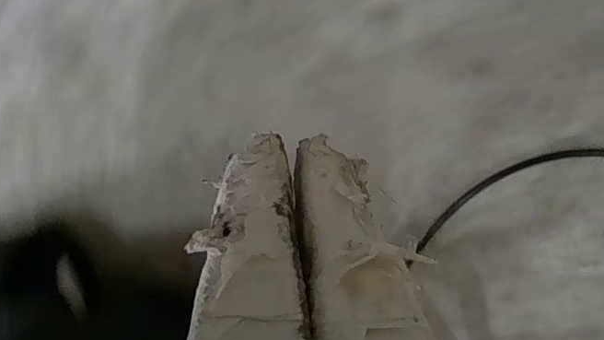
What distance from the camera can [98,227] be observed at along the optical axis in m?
0.586

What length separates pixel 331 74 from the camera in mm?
473

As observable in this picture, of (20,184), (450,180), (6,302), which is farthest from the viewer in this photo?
(20,184)

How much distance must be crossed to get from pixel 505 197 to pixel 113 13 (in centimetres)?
35.2

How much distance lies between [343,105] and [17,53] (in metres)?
0.291

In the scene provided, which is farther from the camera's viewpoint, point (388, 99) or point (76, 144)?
point (76, 144)

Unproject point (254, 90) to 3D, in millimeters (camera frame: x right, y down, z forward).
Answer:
(-40, -64, 489)

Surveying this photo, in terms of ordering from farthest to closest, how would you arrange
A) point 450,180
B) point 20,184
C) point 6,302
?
1. point 20,184
2. point 450,180
3. point 6,302

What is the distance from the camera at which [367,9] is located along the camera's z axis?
0.446 m

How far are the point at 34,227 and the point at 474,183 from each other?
1.427ft

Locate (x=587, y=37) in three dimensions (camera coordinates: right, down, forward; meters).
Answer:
(0.194, -0.090, 0.432)

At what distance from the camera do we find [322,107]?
0.488 metres

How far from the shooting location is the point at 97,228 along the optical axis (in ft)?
1.928

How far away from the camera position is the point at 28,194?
22.91 inches

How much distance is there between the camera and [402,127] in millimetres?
484

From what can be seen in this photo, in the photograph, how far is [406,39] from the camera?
0.452 metres

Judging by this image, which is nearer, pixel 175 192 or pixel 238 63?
pixel 238 63

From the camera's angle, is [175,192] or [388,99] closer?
[388,99]

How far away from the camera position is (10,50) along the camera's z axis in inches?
20.00

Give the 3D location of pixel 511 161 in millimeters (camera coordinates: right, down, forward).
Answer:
(161, -6, 485)

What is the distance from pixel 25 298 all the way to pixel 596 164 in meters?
0.452

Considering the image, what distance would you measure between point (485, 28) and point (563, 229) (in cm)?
18.4

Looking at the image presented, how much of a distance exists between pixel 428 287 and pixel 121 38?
0.349 m
